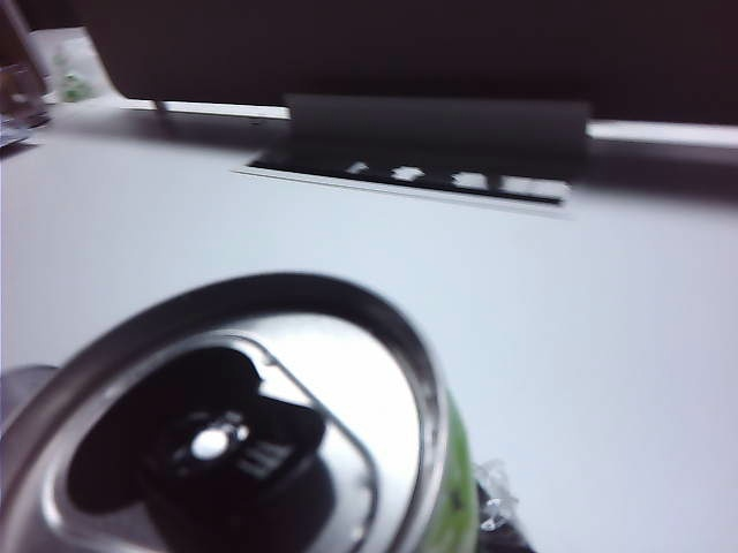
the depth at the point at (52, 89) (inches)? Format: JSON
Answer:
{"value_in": 40}
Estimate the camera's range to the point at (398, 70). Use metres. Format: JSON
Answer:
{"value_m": 0.58}
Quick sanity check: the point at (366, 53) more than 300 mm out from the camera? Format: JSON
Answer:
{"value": true}
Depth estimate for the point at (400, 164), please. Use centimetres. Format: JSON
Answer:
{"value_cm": 56}
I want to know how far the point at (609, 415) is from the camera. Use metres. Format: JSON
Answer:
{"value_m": 0.28}
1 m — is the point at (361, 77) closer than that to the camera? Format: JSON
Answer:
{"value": true}
